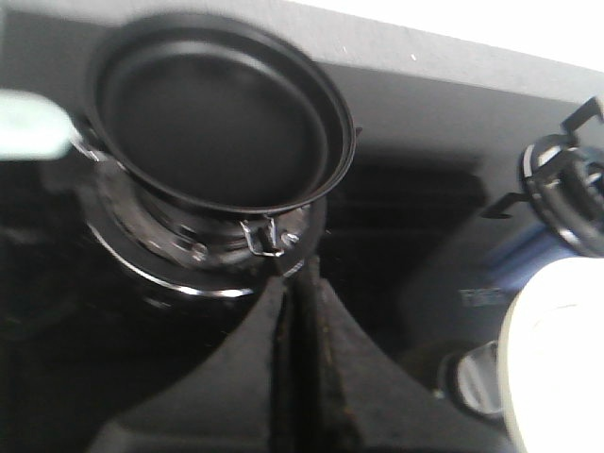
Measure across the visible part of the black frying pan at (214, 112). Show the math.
Actual span ≈ 16.5 cm
Opposite edges: (86, 103), (352, 125)
Span in the image = √((352 - 86)² + (125 - 103)²) = 267 px
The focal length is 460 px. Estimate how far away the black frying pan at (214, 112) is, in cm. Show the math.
Distance = focal length · actual span / span in the image = 460 · 16.5 / 267 = 28.4 cm
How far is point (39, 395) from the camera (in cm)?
24.1
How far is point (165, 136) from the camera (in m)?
0.282
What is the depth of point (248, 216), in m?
0.251
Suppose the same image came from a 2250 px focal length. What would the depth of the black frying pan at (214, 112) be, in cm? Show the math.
Distance = focal length · actual span / span in the image = 2250 · 16.5 / 267 = 139.0 cm
